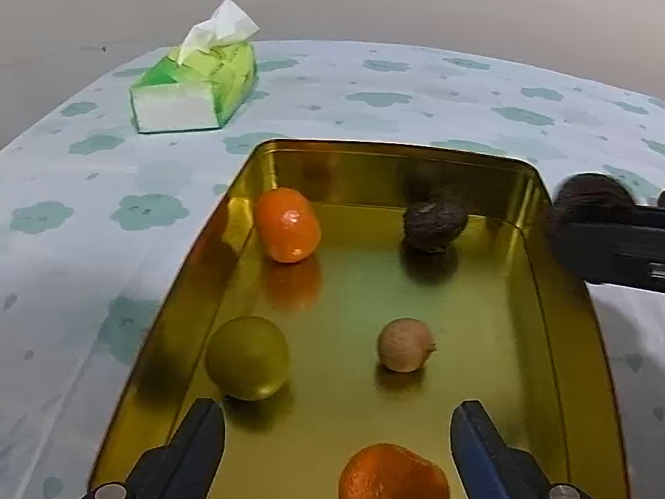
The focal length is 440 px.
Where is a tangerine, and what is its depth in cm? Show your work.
Position in the image: (286, 225)
Edges: (273, 188), (301, 262)
Size in pixels = sqrt((301 - 273)^2 + (262 - 188)^2) = 79 px
Real size ≈ 4.3 cm
Distance from the camera = focal length * real size / size in pixels = 440 * 4.3 / 79 = 23.9 cm
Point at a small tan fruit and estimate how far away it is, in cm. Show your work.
Position in the image: (405, 344)
Edges: (376, 347), (435, 347)
Size in pixels = 435 - 376 = 59 px
Real size ≈ 2.6 cm
Distance from the camera = focal length * real size / size in pixels = 440 * 2.6 / 59 = 19.4 cm
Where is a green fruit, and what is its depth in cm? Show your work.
Position in the image: (247, 357)
Edges: (204, 359), (290, 359)
Size in pixels = 290 - 204 = 86 px
Real size ≈ 3.6 cm
Distance from the camera = focal length * real size / size in pixels = 440 * 3.6 / 86 = 18.4 cm
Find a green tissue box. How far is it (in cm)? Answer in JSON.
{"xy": [197, 88], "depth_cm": 36.5}
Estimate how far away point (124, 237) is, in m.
0.281
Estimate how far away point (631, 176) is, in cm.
34.5
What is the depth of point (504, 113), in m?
0.425
